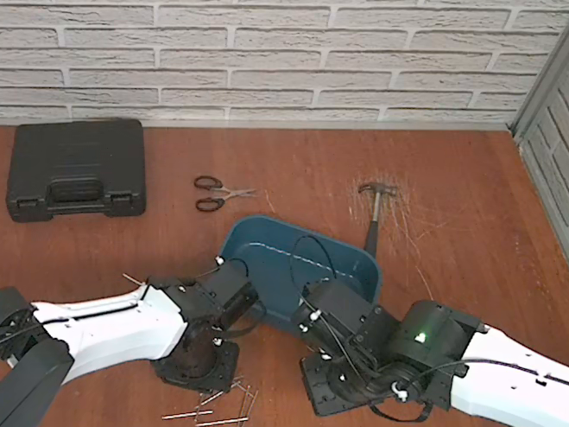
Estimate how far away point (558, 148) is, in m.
1.160
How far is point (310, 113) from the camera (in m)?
1.258
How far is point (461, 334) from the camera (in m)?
0.538
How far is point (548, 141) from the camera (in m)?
1.200
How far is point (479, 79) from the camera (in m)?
1.192
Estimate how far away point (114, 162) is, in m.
1.097
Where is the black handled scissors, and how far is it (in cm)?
(207, 203), 111.1 cm
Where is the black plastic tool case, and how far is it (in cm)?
(59, 167), 110.5 cm
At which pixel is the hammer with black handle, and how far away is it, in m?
(379, 191), 1.122 m
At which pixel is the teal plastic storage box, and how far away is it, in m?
(281, 261), 1.041 m
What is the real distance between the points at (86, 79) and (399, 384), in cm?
84.4
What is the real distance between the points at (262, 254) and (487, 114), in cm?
58.7
